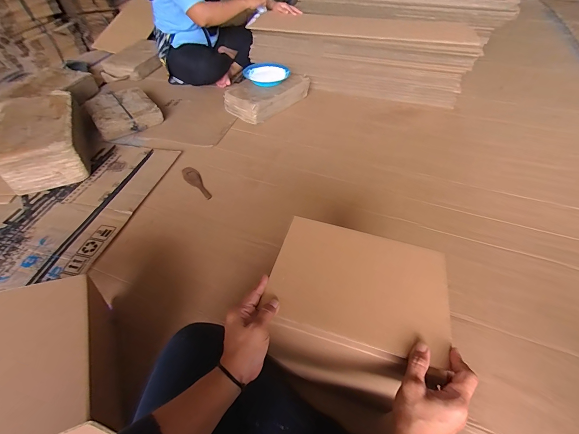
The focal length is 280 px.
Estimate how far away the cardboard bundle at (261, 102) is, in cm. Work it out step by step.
Endpoints: (223, 105), (307, 94)
Real size ≈ 40.2 cm
Apparent size = √((307 - 223)² + (105 - 94)²) = 85 px
Distance from the camera = focal length · real size / apparent size = 280 · 40.2 / 85 = 132.4 cm
